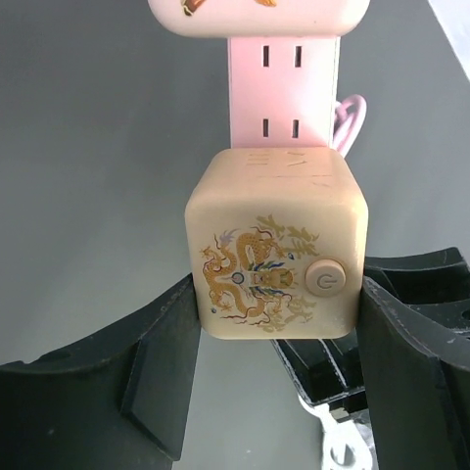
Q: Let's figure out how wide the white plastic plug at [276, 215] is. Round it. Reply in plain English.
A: The white plastic plug at [276, 215] is approximately 5 cm in width.
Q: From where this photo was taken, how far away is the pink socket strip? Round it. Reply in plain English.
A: The distance from the camera to the pink socket strip is 14 cm.
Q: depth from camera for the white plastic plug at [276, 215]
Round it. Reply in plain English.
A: The scene depth at the white plastic plug at [276, 215] is 11 cm.
